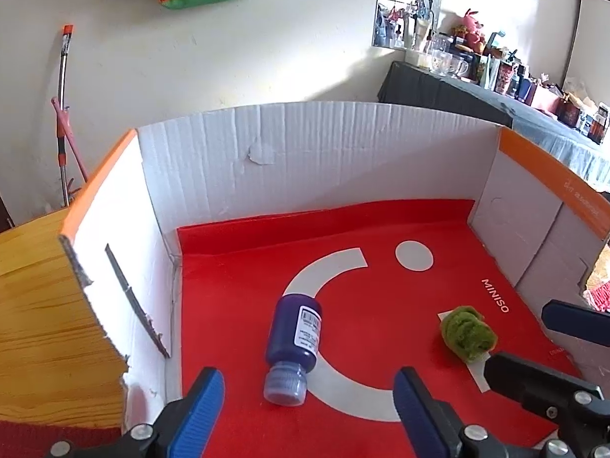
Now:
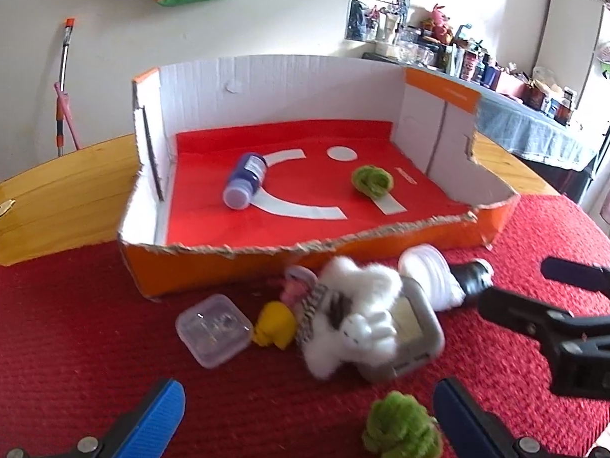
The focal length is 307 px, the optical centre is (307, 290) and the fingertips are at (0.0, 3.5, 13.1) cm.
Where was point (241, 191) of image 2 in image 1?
[290, 385]
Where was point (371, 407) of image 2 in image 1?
out of view
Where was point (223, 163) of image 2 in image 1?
[252, 280]
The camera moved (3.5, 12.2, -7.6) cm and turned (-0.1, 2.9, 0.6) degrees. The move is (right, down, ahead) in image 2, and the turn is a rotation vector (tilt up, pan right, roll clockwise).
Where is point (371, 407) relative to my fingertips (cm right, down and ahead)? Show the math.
Match in image 1: out of view, so can't triangulate
Depth: about 12.9 cm
Right of the camera: about 2.9 cm
Down from the camera: about 5.2 cm
Offset = (right, down, depth) - fingertips = (2.9, 5.2, 12.9) - (0.0, 3.5, 13.1) = (2.9, 1.7, -0.2) cm
Would the fingertips close on that exact spot? maybe
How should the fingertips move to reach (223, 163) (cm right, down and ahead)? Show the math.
Match in image 1: (252, 280)
Lens distortion: too large to triangulate
Depth: about 28.2 cm
Right of the camera: about -8.4 cm
Down from the camera: about -12.8 cm
Offset = (right, down, depth) - fingertips = (-8.4, -12.8, 28.2) - (0.0, 3.5, 13.1) = (-8.4, -16.3, 15.1) cm
Would the fingertips close on that exact spot? no
